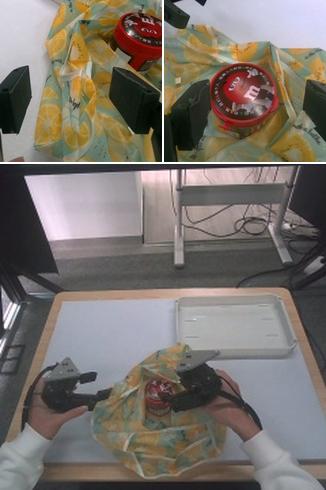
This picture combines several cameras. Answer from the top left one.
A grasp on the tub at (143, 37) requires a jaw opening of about 6.4 centimeters.
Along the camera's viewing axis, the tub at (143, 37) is 15.3 centimeters out.
